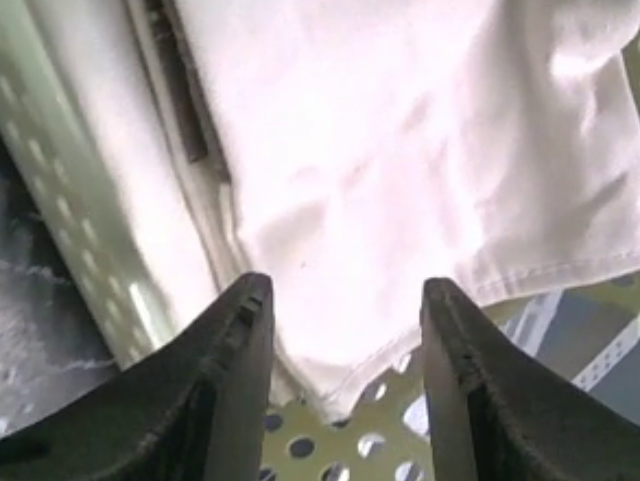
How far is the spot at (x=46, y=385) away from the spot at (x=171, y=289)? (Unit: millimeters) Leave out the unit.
70
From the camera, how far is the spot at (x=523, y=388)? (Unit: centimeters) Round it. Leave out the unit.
9
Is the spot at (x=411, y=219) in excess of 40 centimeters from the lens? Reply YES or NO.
NO
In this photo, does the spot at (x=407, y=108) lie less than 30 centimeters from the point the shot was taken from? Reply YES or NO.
YES
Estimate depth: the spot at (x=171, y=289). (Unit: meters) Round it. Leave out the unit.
0.20
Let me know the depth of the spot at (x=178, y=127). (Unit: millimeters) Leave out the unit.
191
